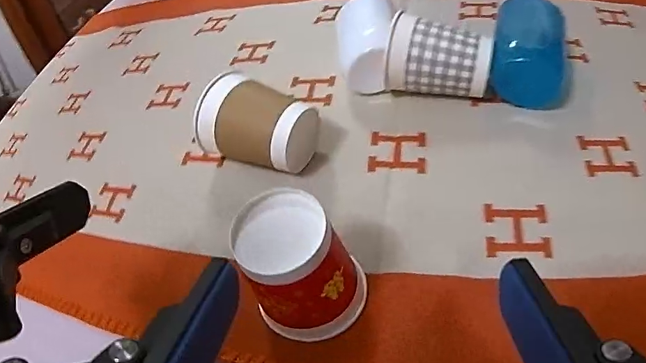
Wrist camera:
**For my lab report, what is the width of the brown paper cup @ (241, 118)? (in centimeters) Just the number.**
6.2

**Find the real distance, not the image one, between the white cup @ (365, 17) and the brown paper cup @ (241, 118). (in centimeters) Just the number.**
15.1

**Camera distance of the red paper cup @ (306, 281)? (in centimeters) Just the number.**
20.4

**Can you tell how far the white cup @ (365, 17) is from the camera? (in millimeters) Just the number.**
378

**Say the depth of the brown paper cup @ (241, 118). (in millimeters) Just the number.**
310

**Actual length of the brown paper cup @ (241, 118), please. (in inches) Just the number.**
3.9

